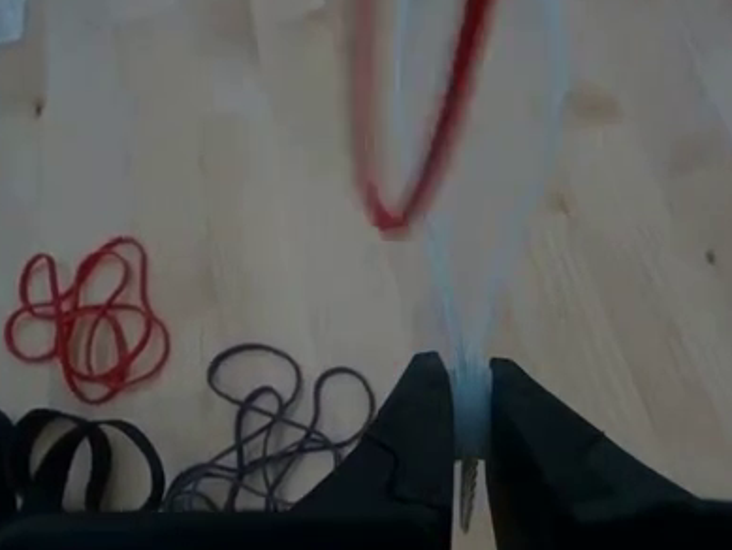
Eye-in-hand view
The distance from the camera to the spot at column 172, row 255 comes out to 31.0 cm.
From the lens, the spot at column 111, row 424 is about 26.3 cm away.
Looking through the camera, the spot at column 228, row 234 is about 30.9 cm away.
